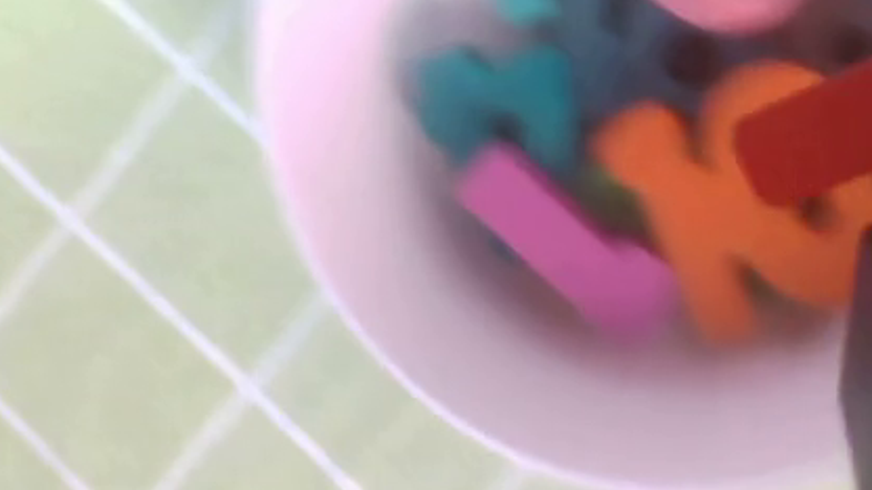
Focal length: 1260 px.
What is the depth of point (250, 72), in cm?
24.5
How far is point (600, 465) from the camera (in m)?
0.193
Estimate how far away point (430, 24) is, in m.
0.232
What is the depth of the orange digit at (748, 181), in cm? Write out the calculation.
Physical size: about 3.7 cm
Opposite edges: (705, 109), (825, 308)
Apparent size = sqrt((825 - 705)^2 + (308 - 109)^2) = 232 px
Distance from the camera = focal length * physical size / apparent size = 1260 * 3.7 / 232 = 20.1 cm
